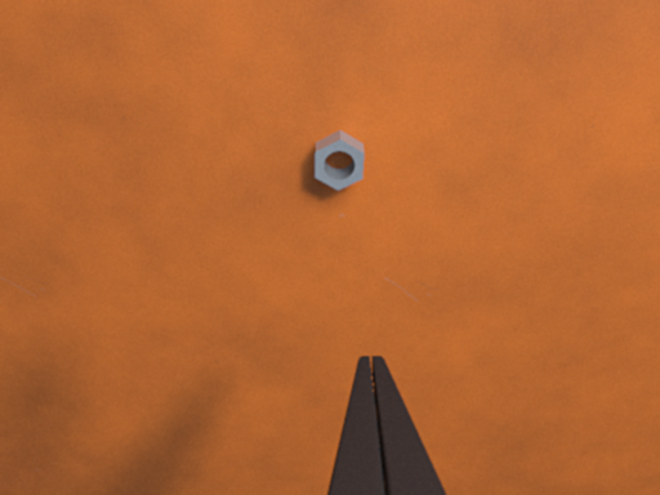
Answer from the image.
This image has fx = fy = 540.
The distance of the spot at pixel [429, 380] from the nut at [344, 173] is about 137 millimeters.
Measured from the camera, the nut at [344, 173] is 222 millimeters away.
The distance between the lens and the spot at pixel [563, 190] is 232 millimeters.
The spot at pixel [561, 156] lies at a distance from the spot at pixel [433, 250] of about 67 millimeters.
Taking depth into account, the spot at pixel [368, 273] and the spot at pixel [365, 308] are 21 millimeters apart.
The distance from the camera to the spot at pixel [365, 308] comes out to 268 millimeters.
